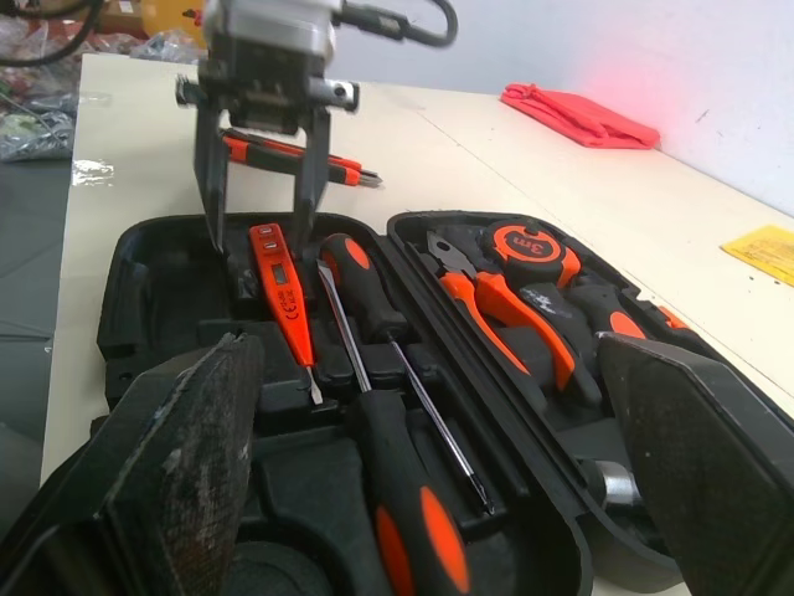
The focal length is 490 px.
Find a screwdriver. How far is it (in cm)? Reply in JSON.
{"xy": [279, 278], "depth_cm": 25.0}
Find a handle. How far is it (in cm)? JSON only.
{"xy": [356, 278], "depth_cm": 26.4}
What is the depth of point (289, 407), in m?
0.200
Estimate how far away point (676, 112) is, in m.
0.721
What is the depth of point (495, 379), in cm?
22.2
